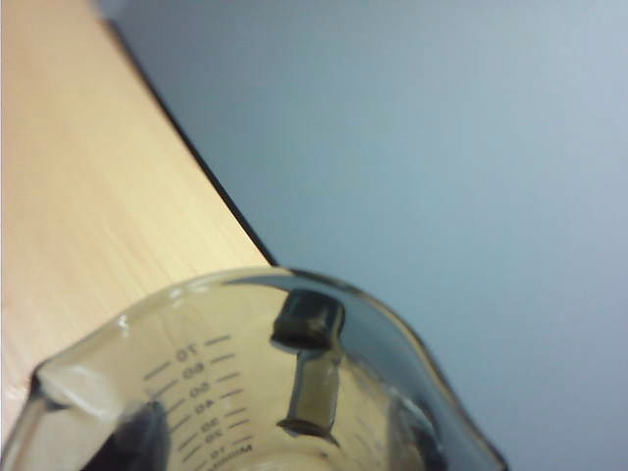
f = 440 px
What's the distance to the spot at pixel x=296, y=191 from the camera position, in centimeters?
It's about 58.8 cm away.
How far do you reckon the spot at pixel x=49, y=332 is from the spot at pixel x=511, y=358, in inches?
My estimate is 17.5 in.
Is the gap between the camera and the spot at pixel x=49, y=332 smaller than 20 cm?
Nope
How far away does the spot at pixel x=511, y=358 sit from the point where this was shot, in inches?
Estimated at 19.2 in.
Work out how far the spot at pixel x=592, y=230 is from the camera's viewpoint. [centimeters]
That's 43.1 cm.
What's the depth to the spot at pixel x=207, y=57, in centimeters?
About 62.9 cm.
